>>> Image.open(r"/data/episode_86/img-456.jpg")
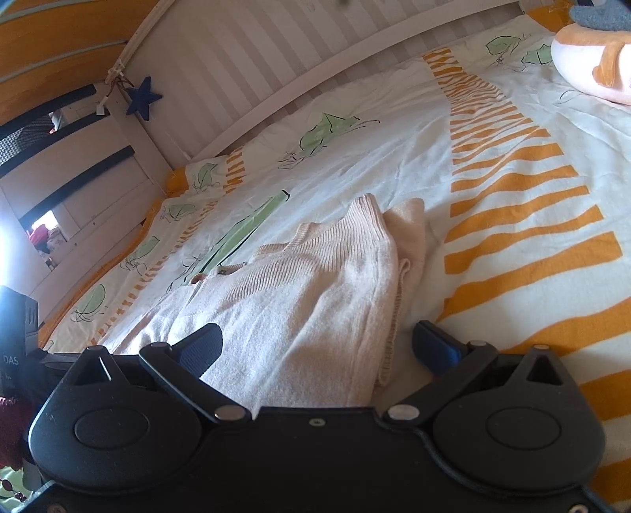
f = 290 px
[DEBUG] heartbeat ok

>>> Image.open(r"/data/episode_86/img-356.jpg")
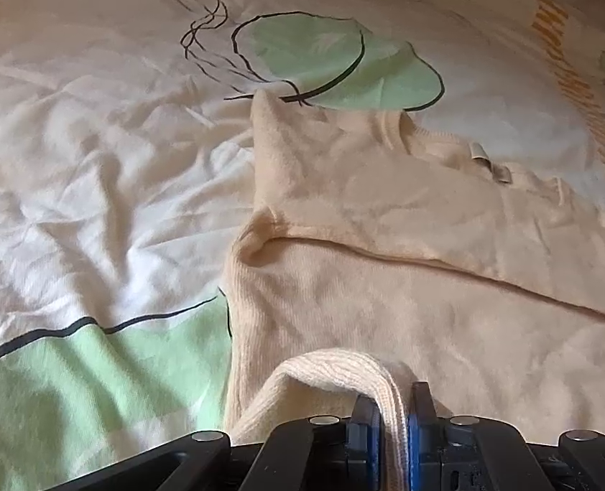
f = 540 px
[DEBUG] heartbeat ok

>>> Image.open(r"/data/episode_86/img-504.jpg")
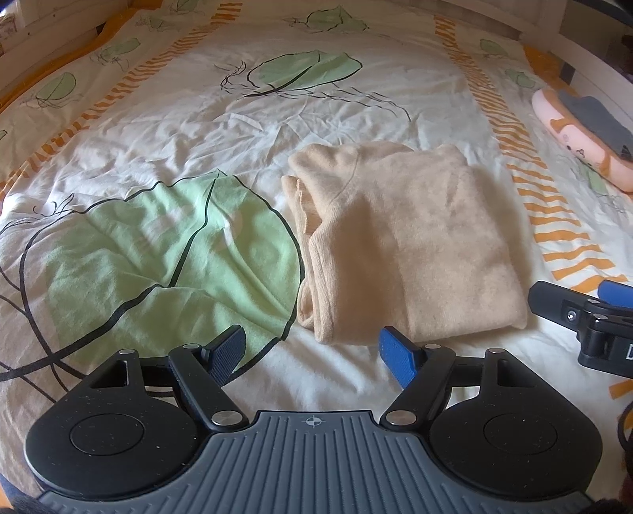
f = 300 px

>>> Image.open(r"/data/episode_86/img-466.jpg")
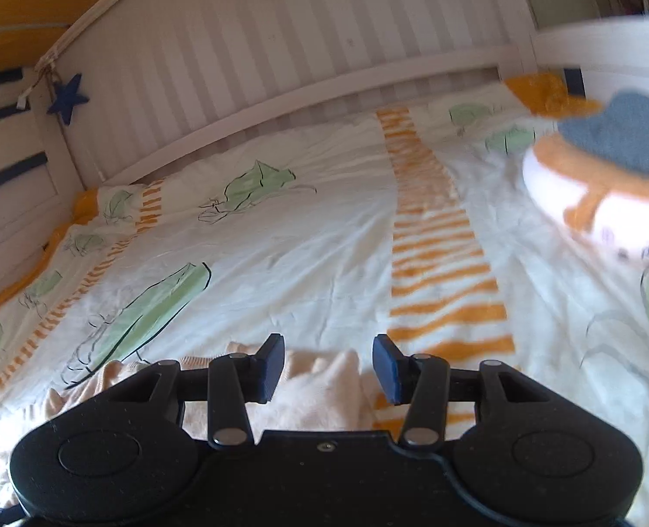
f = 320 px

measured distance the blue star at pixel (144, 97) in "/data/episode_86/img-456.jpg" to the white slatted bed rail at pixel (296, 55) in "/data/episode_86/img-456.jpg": 33 inches.
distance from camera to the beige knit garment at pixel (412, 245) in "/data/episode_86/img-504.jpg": 8 inches.
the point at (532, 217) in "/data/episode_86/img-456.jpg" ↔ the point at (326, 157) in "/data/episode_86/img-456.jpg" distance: 19 inches.
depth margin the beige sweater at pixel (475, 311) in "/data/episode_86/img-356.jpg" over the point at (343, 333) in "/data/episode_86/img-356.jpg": 2 inches.
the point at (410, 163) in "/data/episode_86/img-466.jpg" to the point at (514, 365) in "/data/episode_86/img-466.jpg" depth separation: 18 inches.
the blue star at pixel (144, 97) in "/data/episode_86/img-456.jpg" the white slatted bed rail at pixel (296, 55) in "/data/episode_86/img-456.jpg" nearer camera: The white slatted bed rail.
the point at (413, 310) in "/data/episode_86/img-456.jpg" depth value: 5 inches.
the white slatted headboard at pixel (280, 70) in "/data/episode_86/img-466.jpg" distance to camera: 38 inches.
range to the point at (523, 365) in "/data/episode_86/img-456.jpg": 3 inches.
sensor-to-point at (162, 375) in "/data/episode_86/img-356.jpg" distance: 8 inches.
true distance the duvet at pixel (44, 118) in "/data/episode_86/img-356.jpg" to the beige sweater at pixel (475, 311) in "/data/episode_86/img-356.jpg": 12 inches.
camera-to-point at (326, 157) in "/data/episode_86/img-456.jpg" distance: 23 inches.
